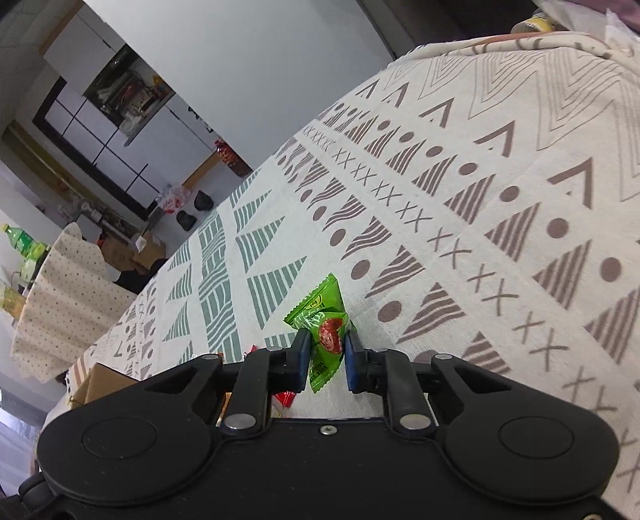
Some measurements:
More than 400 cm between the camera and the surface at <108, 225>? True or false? false
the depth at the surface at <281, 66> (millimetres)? About 1093 mm.
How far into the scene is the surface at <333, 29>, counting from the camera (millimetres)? The surface at <333, 29> sits about 1042 mm away.
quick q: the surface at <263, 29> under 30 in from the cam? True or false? false
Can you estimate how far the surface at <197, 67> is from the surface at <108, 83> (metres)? ~1.836 m
